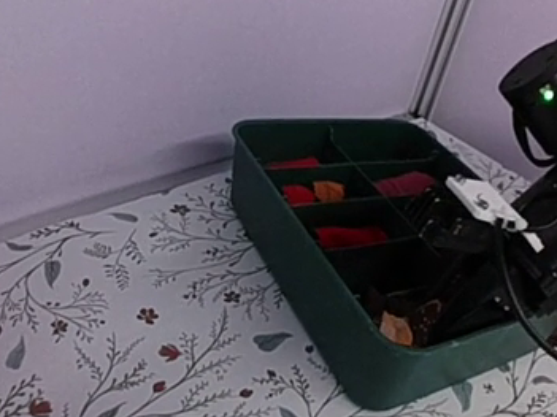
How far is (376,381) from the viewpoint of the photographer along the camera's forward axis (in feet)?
1.155

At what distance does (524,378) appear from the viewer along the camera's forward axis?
0.424 m

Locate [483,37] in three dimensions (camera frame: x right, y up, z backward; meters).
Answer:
(0.330, 0.285, -0.815)

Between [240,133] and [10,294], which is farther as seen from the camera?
[240,133]

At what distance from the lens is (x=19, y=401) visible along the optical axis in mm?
326

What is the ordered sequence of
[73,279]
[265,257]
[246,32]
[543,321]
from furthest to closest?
[246,32]
[265,257]
[73,279]
[543,321]

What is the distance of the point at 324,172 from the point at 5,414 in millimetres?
346

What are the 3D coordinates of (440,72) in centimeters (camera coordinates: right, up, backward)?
(27.4, 23.6, -88.0)

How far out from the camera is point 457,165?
1.910ft

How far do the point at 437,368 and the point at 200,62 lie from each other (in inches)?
15.21

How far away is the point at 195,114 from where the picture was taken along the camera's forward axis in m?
0.595

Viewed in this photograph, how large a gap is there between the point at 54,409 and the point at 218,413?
113 mm

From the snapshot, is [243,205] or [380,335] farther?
[243,205]

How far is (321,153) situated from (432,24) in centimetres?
42.0

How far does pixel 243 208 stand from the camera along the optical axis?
513 millimetres

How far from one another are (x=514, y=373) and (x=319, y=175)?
0.257 meters

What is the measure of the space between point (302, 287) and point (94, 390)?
0.584 ft

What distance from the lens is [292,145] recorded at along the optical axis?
550 mm

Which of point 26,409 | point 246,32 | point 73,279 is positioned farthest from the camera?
point 246,32

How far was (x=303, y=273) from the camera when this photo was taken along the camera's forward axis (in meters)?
0.416

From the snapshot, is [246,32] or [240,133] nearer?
[240,133]

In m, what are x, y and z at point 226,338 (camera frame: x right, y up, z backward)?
(-0.042, -0.100, -0.412)

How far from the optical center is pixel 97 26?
0.449 metres
